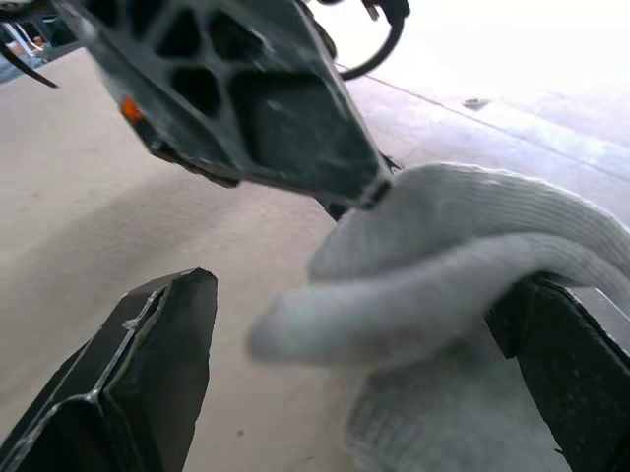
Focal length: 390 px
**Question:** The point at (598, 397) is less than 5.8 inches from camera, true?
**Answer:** yep

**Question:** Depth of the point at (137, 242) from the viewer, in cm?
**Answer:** roughly 21.5 centimeters

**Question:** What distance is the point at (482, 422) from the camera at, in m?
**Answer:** roughly 0.090 meters

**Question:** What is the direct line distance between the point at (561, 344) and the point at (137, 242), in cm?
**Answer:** roughly 20.6 centimeters

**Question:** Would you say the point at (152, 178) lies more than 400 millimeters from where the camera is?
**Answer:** nope

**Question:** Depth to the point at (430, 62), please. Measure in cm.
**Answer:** roughly 26.4 centimeters

